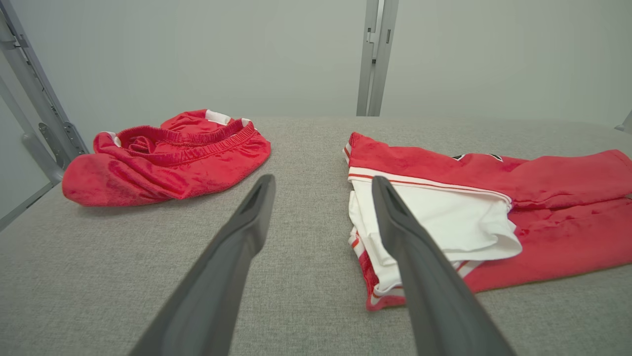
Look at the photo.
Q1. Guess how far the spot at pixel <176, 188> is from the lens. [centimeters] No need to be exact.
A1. That's 26 cm.

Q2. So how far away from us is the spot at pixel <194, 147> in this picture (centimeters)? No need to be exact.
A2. Looks like 32 cm.

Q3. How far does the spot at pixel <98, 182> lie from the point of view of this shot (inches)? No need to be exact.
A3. Its depth is about 10 in.

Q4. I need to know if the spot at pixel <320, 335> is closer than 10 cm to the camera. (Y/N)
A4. N

